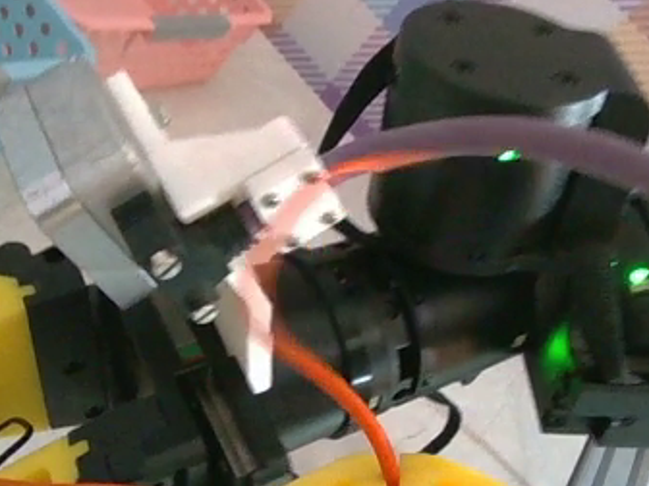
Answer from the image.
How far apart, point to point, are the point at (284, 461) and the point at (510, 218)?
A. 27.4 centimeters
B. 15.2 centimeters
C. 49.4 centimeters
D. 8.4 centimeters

D.

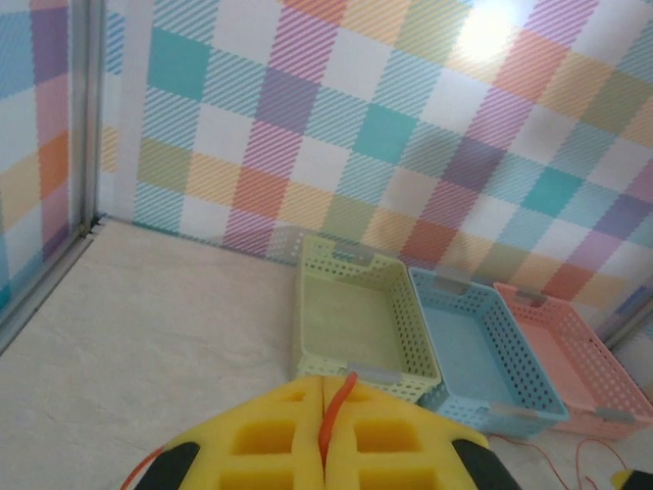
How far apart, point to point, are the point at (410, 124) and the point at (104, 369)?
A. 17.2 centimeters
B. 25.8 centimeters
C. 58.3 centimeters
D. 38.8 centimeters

C.

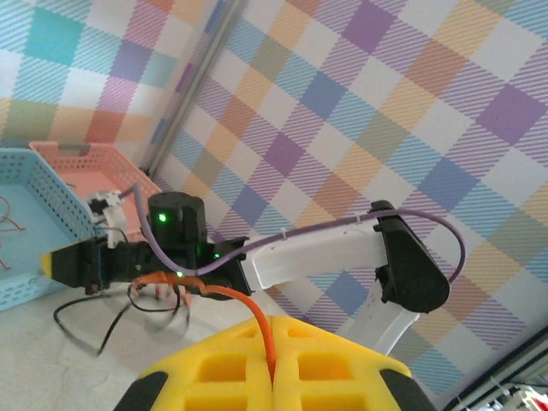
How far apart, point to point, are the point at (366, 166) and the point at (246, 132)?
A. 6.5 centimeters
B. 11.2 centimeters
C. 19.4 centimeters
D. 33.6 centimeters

D.

